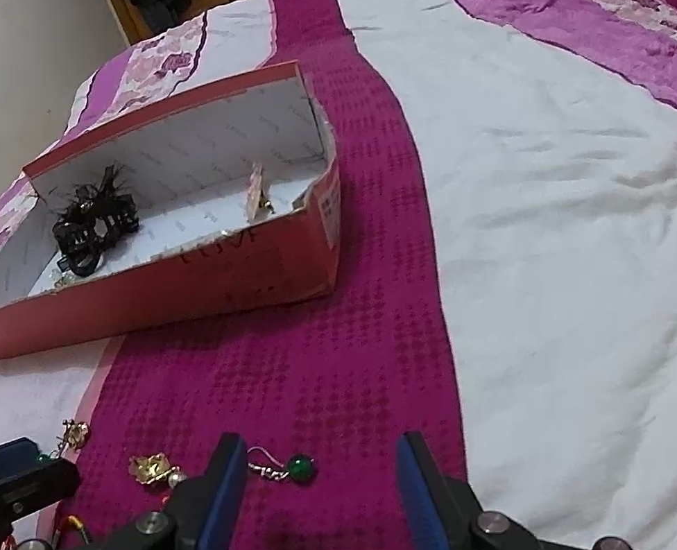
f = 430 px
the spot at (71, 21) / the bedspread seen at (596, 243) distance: 315.5 centimetres.
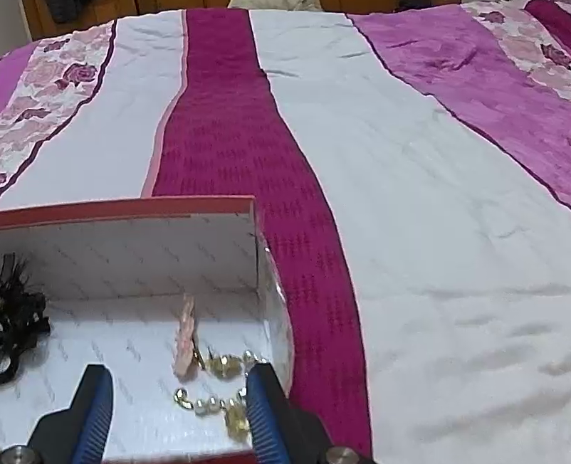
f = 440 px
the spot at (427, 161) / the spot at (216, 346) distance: 35.3 centimetres.
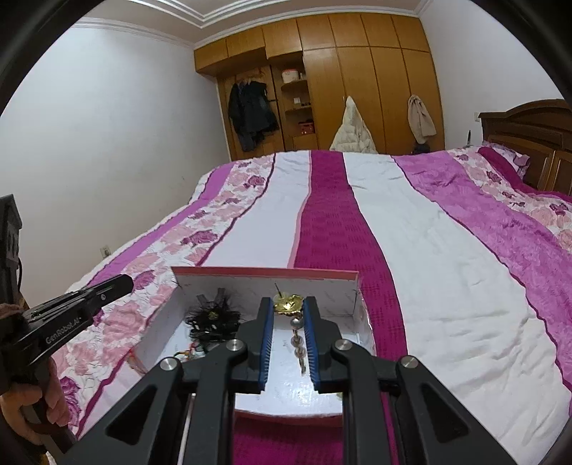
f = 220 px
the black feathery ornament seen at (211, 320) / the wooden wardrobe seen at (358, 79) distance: 266.1 centimetres.
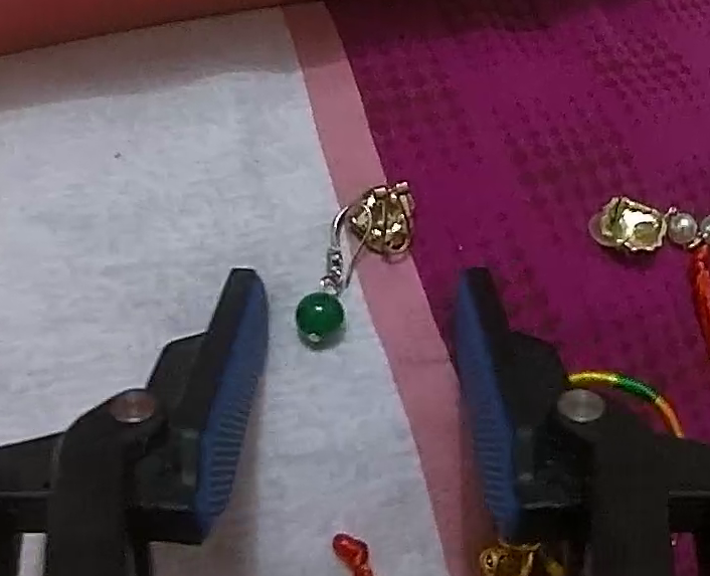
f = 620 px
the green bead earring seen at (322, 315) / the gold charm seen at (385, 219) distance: 2.6 centimetres.
